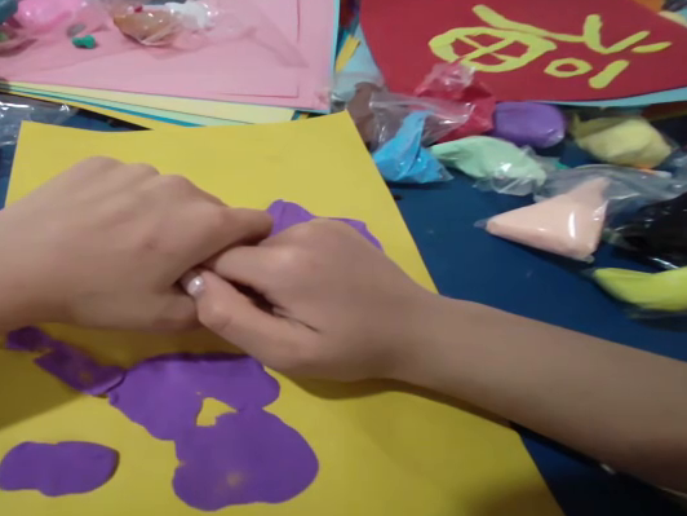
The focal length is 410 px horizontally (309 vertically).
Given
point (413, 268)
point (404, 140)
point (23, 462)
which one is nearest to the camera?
point (23, 462)

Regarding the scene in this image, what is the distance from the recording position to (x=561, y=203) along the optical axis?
0.263 meters

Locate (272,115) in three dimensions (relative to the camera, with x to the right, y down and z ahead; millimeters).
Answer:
(-48, -130, 290)

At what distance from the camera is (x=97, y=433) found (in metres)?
0.128

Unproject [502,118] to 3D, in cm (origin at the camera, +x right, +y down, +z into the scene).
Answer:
(9.7, -12.2, 33.2)

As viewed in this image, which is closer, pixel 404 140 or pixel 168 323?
pixel 168 323

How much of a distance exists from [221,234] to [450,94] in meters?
0.239

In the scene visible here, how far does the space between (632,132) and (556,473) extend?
27.7 cm

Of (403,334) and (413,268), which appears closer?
(403,334)

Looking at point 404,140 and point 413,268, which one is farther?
point 404,140

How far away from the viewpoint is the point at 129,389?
141 millimetres

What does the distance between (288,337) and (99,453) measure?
89 mm

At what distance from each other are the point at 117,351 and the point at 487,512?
14.9 centimetres

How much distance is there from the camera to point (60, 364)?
0.138 meters

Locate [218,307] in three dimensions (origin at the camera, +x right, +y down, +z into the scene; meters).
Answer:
(-0.038, 0.021, 0.126)

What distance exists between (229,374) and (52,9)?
432 millimetres

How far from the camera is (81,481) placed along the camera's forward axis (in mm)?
117

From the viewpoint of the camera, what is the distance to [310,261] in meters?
0.139

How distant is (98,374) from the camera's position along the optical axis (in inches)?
5.55

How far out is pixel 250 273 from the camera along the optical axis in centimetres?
13.6

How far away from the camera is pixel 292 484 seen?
5.62 inches

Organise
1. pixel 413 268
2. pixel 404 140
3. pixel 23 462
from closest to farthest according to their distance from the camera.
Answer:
pixel 23 462 < pixel 413 268 < pixel 404 140

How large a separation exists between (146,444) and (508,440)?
13.6cm
